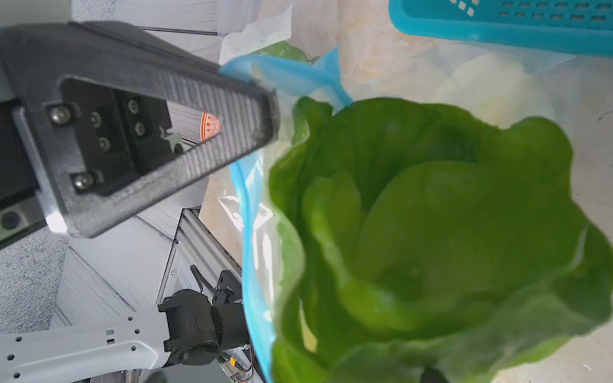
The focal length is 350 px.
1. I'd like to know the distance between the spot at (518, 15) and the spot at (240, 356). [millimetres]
541mm
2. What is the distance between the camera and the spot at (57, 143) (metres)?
0.105m
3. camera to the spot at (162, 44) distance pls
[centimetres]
10.7cm
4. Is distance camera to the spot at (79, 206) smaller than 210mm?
yes
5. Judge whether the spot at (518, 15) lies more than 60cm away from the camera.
no
